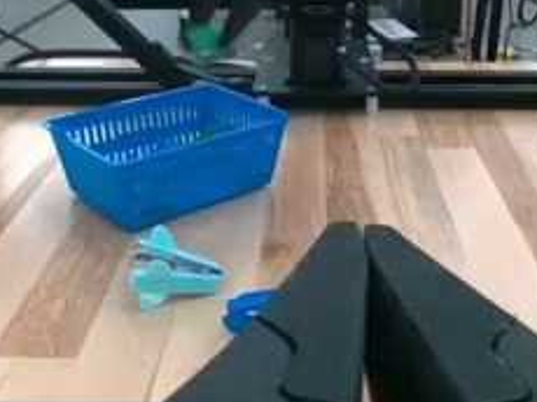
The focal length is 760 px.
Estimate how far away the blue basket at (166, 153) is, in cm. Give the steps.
Physical span: about 15.7 cm
Edges: (68, 181), (283, 128)
Span in the image = sqrt((283 - 68)^2 + (181 - 128)^2) = 221 px
Depth = focal length * physical span / span in the image = 760 * 15.7 / 221 = 54.0 cm
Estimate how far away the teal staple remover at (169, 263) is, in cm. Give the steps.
Physical span: about 4.3 cm
Edges: (129, 274), (199, 256)
Span in the image = sqrt((199 - 129)^2 + (274 - 256)^2) = 72 px
Depth = focal length * physical span / span in the image = 760 * 4.3 / 72 = 45.4 cm
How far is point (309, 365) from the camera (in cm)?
6.5
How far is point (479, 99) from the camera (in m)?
0.76
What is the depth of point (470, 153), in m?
0.65
